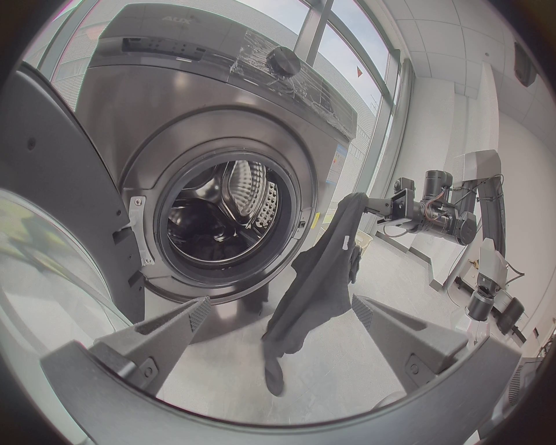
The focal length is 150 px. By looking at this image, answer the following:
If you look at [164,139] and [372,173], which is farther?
[372,173]

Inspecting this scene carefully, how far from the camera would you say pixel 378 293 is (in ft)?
3.010

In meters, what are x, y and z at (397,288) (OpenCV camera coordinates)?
(1.026, 0.562, 1.014)

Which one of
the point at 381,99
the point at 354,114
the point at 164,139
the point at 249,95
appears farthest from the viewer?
the point at 381,99

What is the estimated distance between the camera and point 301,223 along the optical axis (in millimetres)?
427

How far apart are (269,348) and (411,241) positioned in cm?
245.0

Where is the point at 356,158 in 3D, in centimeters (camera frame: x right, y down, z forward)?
(93.1, -76.4, 158.8)

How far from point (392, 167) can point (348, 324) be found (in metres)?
2.069

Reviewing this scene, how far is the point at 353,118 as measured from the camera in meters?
0.348

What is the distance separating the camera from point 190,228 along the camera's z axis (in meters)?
0.539

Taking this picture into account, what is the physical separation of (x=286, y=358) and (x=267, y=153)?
0.665 meters

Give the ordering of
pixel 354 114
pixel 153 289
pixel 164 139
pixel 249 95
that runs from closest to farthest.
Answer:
pixel 164 139 → pixel 249 95 → pixel 153 289 → pixel 354 114

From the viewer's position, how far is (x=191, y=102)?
0.504ft

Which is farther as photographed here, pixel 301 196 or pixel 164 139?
pixel 301 196

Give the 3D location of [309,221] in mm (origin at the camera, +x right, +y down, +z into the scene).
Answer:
(94, -3, 444)

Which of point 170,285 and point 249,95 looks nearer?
point 249,95

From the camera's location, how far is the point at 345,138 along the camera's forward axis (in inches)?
14.45

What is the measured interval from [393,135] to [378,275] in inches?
72.12

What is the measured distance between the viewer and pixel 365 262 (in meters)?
1.292

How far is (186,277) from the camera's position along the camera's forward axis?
279mm

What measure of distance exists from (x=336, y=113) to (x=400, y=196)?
240 mm

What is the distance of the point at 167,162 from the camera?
0.180m

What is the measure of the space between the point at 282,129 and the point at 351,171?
1.720 metres
